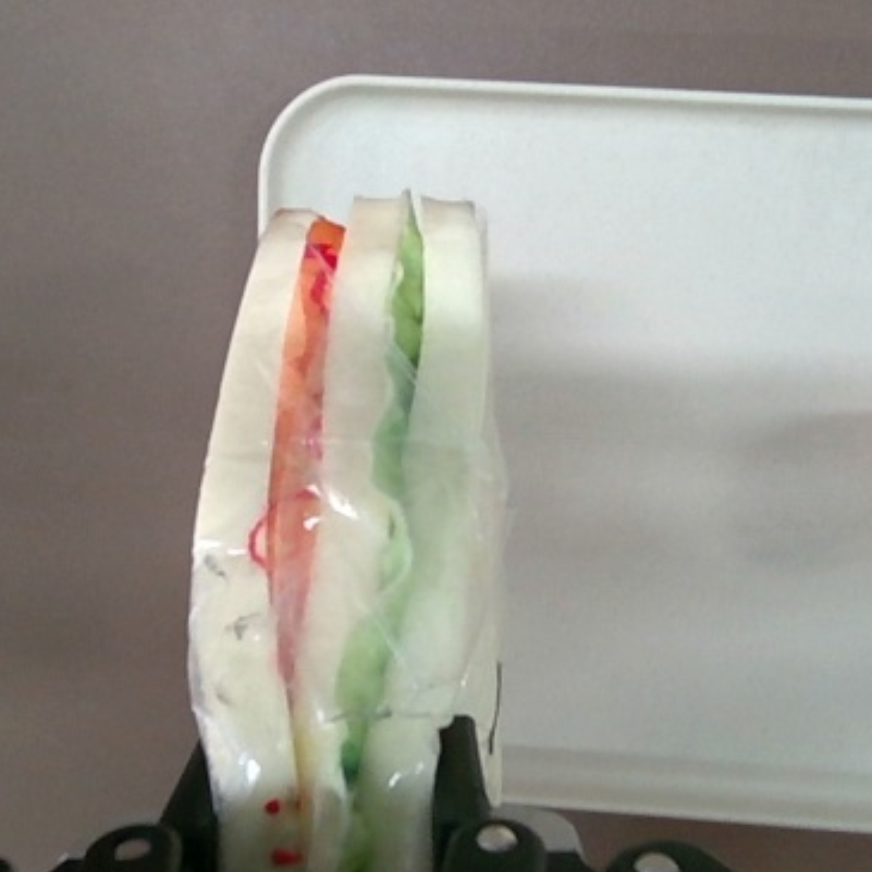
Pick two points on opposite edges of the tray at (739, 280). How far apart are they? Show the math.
True size ≈ 26.7 cm
Opposite edges: (694, 815), (727, 94)
Apparent size = √((727 − 694)² + (815 − 94)²) = 722 px
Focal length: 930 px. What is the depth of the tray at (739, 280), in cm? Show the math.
Depth = focal length × true size / apparent size = 930 × 26.7 / 722 = 34.4 cm
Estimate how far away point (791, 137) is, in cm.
30.5
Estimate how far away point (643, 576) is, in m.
0.342
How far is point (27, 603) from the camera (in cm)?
36.6
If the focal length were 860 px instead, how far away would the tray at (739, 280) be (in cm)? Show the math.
Depth = focal length × true size / apparent size = 860 × 26.7 / 722 = 31.8 cm
